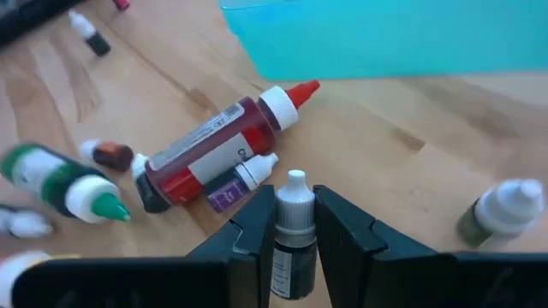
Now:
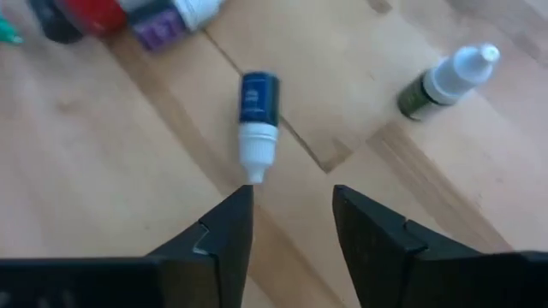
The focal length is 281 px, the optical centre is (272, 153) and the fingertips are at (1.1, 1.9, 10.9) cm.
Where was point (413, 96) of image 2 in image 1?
[471, 225]
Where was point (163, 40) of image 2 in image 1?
[231, 202]
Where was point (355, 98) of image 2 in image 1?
[411, 231]
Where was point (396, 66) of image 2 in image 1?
[446, 195]
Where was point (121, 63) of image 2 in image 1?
[198, 223]
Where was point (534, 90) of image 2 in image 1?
out of view
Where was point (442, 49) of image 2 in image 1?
[491, 173]
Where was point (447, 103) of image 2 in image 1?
[510, 235]
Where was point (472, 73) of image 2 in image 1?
[520, 207]
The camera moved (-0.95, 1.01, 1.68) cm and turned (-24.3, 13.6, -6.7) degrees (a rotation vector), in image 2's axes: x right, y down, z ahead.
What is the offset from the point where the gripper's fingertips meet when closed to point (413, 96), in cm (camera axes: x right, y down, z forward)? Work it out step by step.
In image 1: (471, 225)
Lens distortion: small
Without the rotation = (471, 225) rotated by (24.3, -13.6, 6.7) degrees = (378, 118)
Parallax in x = 378 - 413 = -35 px
Pixels from centre = 378 - 272 = 106 px
Depth = (focal length * move right - pixels from centre * move ahead) / parallax = (281 * (-0.95) - 106 * 1.68) / (-35) = (-266.95 - 178.08) / (-35) = -445.03 / (-35) = 12.7 cm
Right of the camera = (x - centre x) * depth / focal length = (413 - 272) * 12.7 / 281 = 6.4 cm
Down from the camera = (y - centre y) * depth / focal length = (96 - 153) * 12.7 / 281 = -2.6 cm
From the fingertips = (right, down, depth) - fingertips = (6.4, -2.6, 12.7) - (1.1, 1.9, 10.9) = (5.3, -4.5, 1.8) cm
If I closed now, would that point be between the fingertips? no
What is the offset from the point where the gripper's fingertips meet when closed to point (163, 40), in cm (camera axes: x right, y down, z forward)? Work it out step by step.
In image 1: (231, 202)
Lens distortion: small
Without the rotation = (231, 202) rotated by (24.3, -13.6, 6.7) degrees = (158, 70)
Parallax in y = 70 - 40 = 30 px
Pixels from centre = 70 - 153 = -83 px
Depth = (focal length * move down - pixels from centre * move ahead) / parallax = (281 * 1.01 - (-83) * 1.68) / 30 = (283.81 - (-139.44)) / 30 = 423.25 / 30 = 14.1 cm
Right of the camera = (x - centre x) * depth / focal length = (163 - 272) * 14.1 / 281 = -5.5 cm
Down from the camera = (y - centre y) * depth / focal length = (40 - 153) * 14.1 / 281 = -5.7 cm
From the fingertips = (right, down, depth) - fingertips = (-5.5, -5.7, 14.1) - (1.1, 1.9, 10.9) = (-6.6, -7.6, 3.2) cm
If I closed now, would that point be between the fingertips? no
